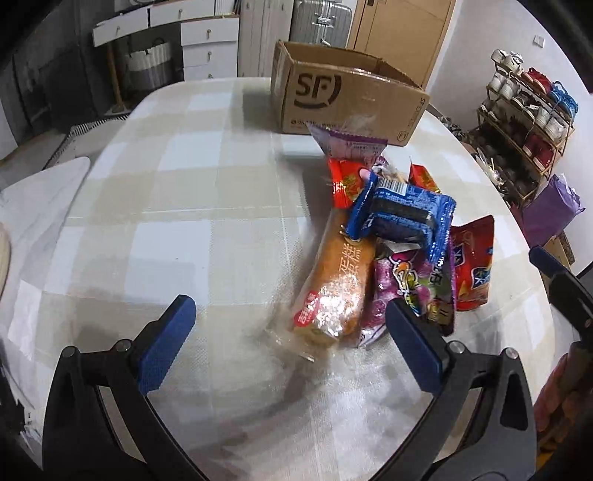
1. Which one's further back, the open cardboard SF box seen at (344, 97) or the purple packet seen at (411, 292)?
open cardboard SF box
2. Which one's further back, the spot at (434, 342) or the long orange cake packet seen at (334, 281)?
long orange cake packet seen at (334, 281)
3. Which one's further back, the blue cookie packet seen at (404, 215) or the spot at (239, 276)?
spot at (239, 276)
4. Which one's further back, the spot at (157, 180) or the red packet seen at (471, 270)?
spot at (157, 180)
